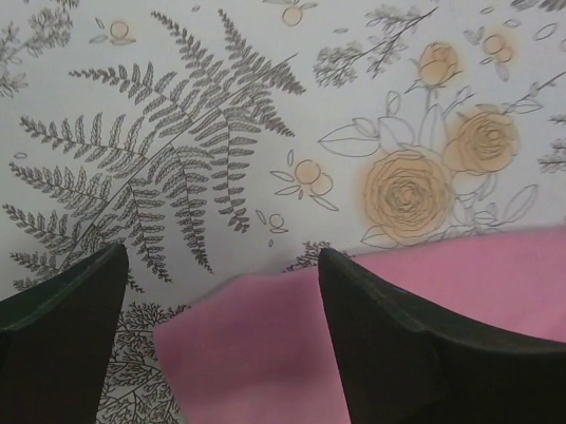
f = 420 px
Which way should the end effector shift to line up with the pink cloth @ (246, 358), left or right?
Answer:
Right.
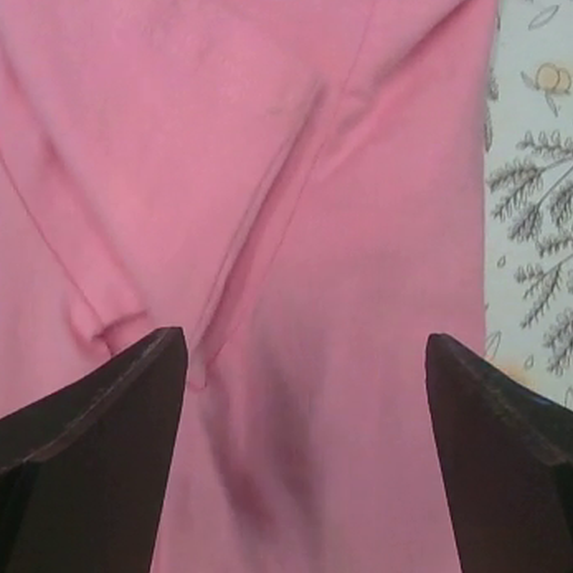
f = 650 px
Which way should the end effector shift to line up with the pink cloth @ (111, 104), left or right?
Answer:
Left.
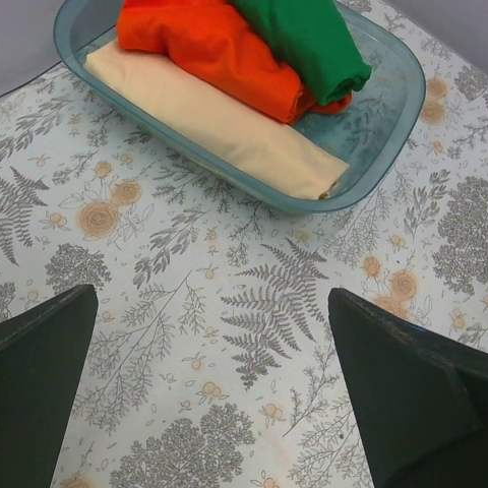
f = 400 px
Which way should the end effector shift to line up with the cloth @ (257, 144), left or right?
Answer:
Right.
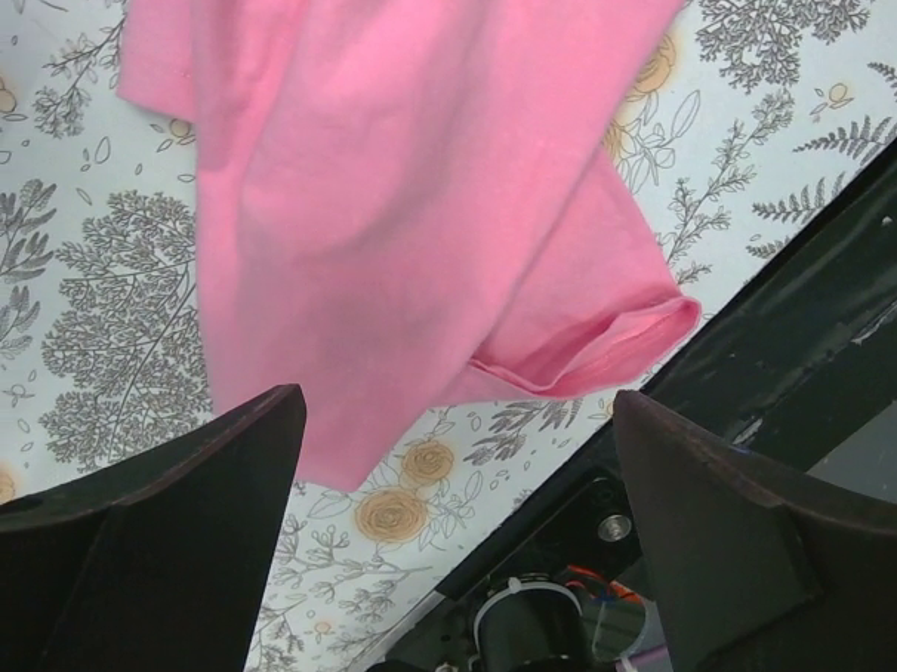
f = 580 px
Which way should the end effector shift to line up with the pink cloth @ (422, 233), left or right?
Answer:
Left.
